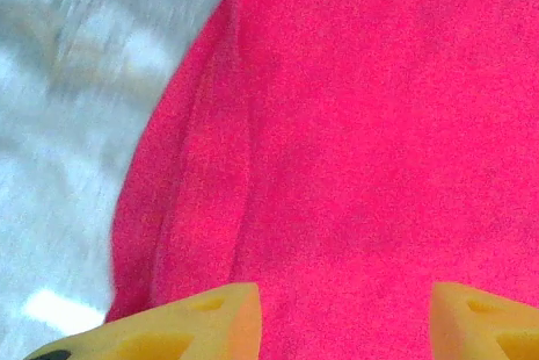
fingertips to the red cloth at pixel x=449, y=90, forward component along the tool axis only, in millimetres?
roughly 129 millimetres
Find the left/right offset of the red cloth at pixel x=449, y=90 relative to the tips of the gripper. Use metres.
right by 0.048 metres
